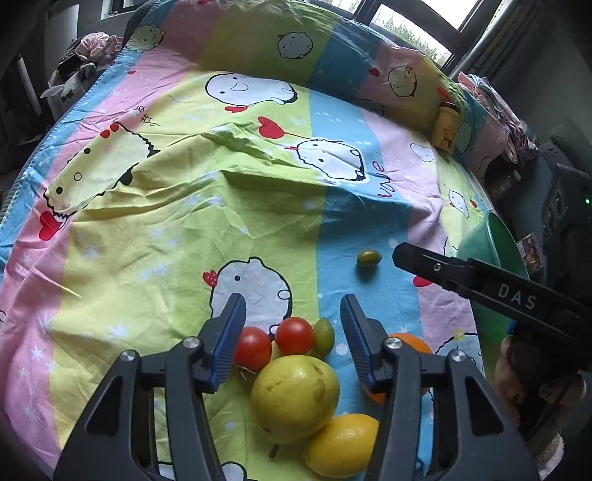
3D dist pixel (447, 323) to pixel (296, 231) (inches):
7.7
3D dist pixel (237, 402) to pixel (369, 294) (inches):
5.9
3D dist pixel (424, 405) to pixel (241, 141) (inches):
13.3
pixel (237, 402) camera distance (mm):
121
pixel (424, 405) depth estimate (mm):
155
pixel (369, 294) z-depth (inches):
8.1
